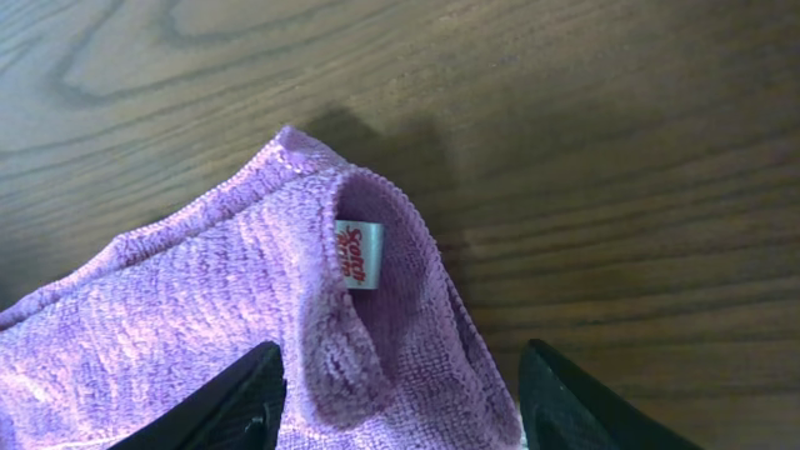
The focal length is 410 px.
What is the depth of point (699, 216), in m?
0.10
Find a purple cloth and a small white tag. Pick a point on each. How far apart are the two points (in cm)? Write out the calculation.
Purple cloth: pixel (218, 280), depth ≈ 13.0 cm
Small white tag: pixel (359, 235), depth ≈ 11.0 cm
Gap across the image ≈ 4.9 cm
Depth gap = 13.0 − 11.0 = 2.0 cm
Straight-line distance = √(gap across the image² + depth gap²) = √(4.9² + 2.0²) = 5.3 cm
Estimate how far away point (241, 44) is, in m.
0.17
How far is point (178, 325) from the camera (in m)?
0.14
